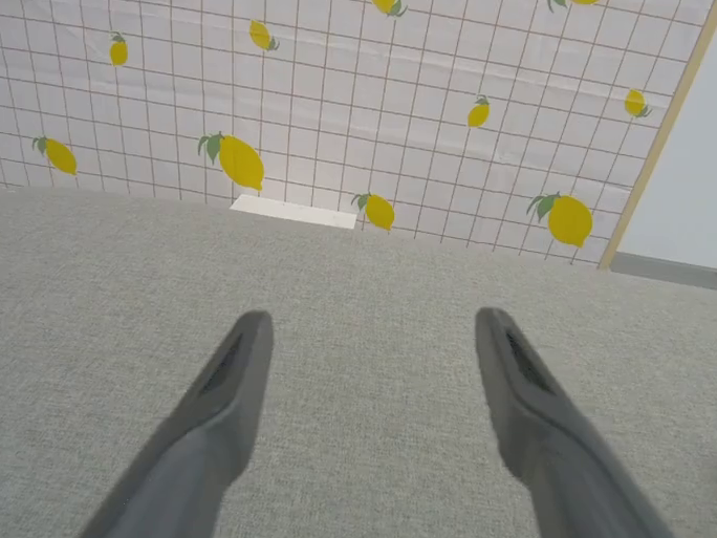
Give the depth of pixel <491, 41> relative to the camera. It's about 79.6 centimetres away.
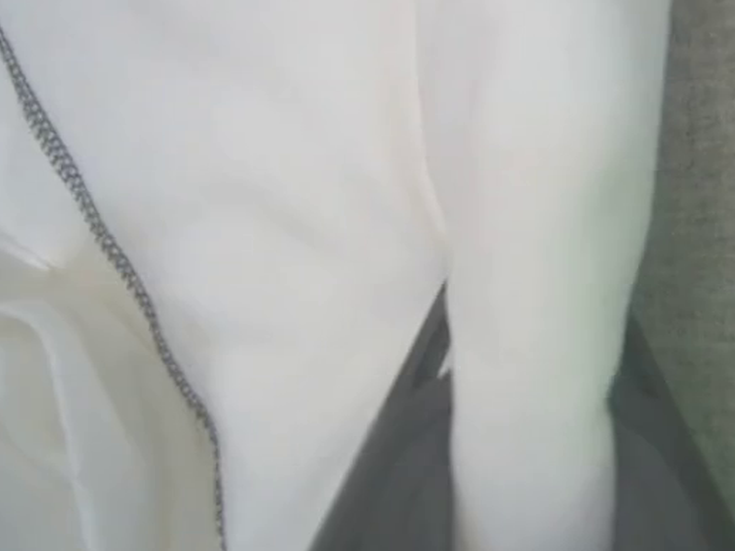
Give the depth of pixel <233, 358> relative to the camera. It's about 13.1 centimetres away.
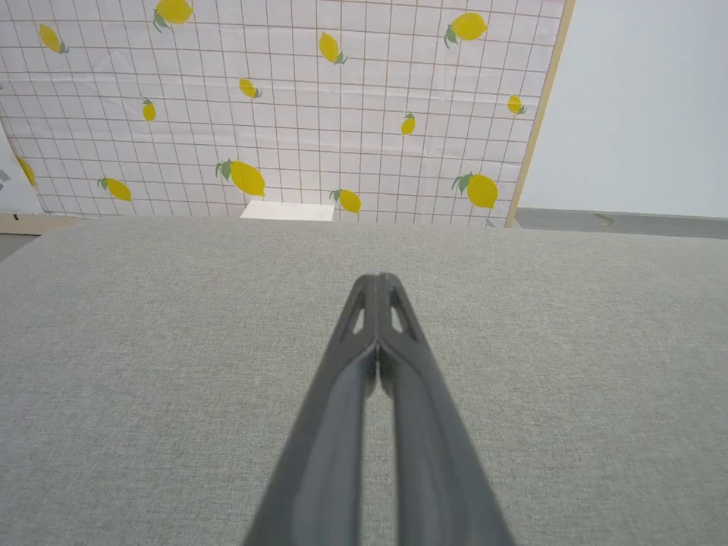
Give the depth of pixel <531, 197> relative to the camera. It's about 114.8 centimetres away.
